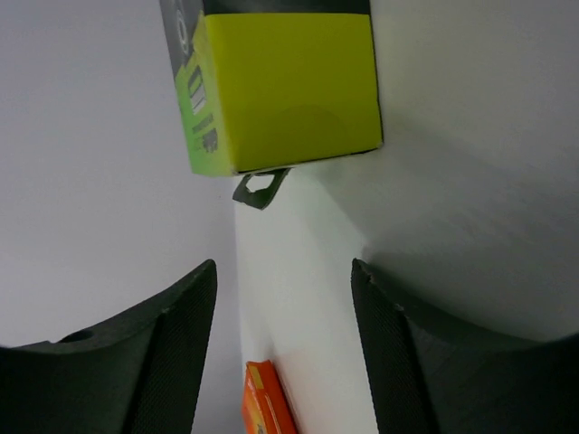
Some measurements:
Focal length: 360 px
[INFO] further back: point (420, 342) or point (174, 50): point (174, 50)
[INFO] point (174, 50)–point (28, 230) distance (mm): 268
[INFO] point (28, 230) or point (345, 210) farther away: point (28, 230)
